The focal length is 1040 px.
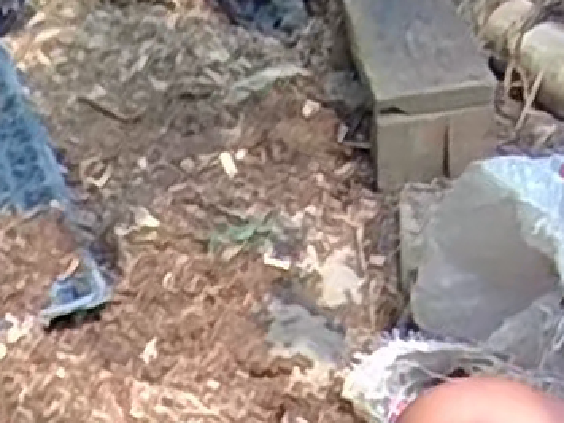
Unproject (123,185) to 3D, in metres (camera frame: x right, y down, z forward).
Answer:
(-0.168, -0.028, 1.118)

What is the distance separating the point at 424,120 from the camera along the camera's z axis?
42.24 inches

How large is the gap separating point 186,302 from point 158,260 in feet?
0.20

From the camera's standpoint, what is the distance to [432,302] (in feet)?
2.88

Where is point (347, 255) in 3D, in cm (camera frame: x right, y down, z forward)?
(6.6, 4.4, 105.1)

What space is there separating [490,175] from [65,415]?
0.36 meters

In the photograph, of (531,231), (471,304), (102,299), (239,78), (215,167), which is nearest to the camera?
(531,231)

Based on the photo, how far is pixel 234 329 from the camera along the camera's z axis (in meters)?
0.97

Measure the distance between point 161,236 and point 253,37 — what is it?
0.40 meters

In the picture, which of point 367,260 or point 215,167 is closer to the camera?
point 367,260

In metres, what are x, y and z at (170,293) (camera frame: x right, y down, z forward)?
(-0.104, 0.077, 0.990)

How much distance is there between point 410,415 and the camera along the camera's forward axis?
0.61 meters

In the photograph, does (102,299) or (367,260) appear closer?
(102,299)

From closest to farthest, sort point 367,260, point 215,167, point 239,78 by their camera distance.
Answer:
point 367,260, point 215,167, point 239,78

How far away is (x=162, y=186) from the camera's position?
1.12 metres

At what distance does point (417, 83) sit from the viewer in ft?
3.46

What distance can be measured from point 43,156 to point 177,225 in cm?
15.5

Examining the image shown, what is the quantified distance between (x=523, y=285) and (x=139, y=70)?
2.195ft

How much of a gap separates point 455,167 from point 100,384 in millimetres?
565

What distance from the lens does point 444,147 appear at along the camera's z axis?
3.574 ft

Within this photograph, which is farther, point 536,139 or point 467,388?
point 536,139

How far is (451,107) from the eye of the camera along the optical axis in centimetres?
106.9

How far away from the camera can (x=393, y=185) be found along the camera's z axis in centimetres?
110.5
